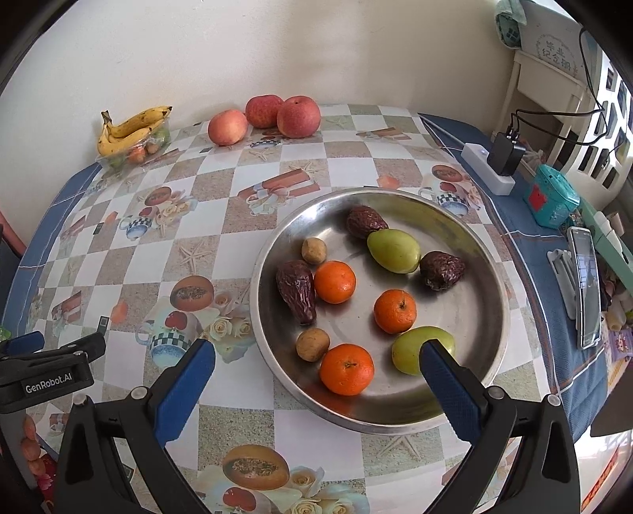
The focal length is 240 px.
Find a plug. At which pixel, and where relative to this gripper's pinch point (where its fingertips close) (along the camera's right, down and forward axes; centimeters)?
[506, 154], offset (29.6, -21.9, 12.7)

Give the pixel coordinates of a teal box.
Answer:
[551,201]

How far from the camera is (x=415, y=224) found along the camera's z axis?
0.25 m

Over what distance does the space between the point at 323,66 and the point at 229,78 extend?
207 millimetres

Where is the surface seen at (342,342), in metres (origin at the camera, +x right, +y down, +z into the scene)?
(0.023, 0.060, 0.200)

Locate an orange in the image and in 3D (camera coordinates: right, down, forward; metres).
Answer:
(346, 369), at (0.022, 0.067, 0.158)

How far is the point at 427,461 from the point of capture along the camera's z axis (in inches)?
5.32

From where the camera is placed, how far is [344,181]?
301 millimetres

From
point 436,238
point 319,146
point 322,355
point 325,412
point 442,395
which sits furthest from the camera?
point 319,146

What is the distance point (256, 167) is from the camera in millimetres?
321

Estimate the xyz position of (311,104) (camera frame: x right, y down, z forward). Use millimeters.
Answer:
(-6, -277, 335)

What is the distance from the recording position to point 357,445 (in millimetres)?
151

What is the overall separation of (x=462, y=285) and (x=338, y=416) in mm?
179

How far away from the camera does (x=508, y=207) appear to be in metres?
0.28

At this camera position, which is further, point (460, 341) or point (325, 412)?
point (460, 341)

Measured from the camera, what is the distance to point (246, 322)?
212 mm

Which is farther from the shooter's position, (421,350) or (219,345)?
(219,345)

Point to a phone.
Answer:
[586,280]

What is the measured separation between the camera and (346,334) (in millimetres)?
204

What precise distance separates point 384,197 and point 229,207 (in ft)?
0.62

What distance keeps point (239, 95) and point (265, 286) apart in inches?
19.28

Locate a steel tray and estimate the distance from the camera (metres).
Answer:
(487,253), 0.204 metres
